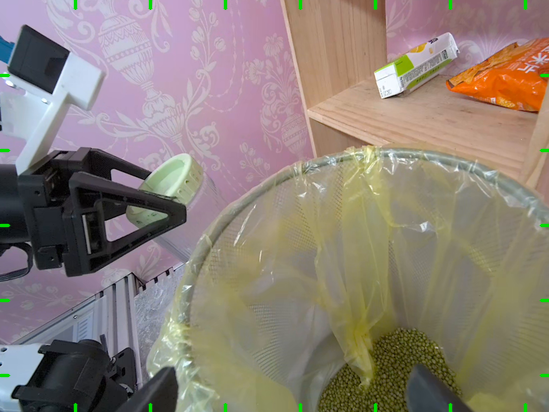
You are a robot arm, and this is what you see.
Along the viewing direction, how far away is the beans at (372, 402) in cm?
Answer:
approximately 31.6 cm
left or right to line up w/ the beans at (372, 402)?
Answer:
right
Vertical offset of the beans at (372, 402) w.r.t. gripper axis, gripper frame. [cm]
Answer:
22.4 cm down
